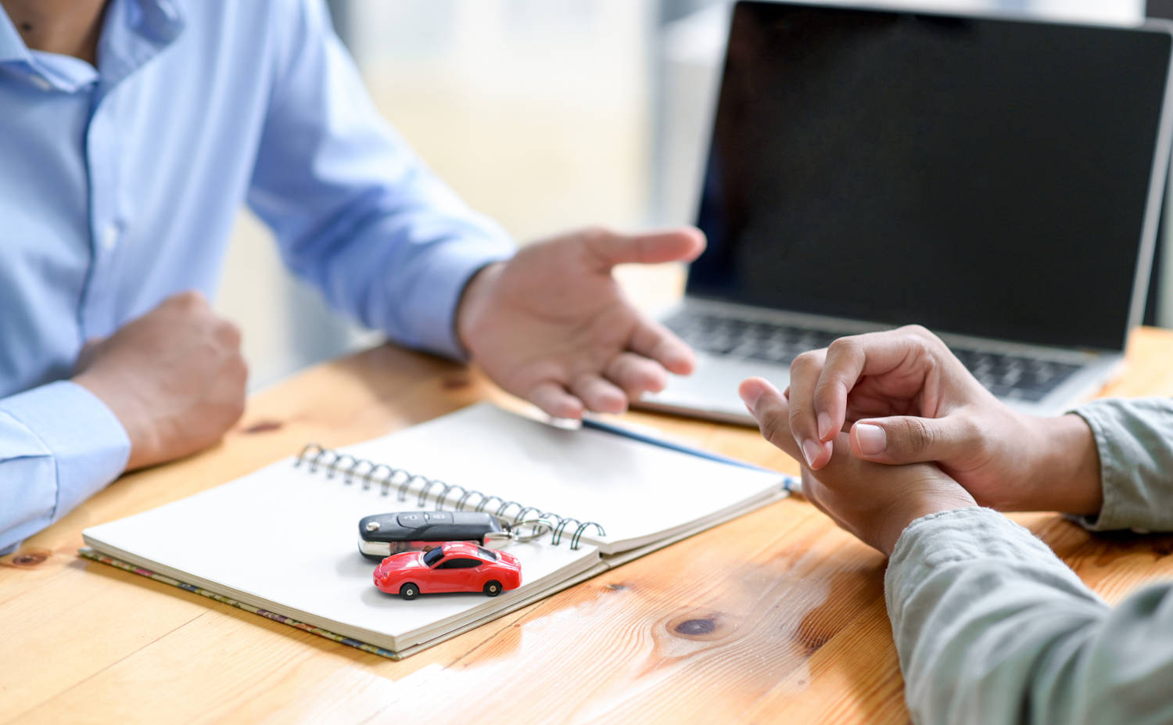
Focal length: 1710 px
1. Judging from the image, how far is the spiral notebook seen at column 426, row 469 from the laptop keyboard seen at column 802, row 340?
Approx. 32.0 centimetres
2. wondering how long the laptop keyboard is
Approx. 27.2 centimetres
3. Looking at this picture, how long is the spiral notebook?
Approx. 36.4 centimetres
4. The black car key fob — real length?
Approx. 6.9 centimetres
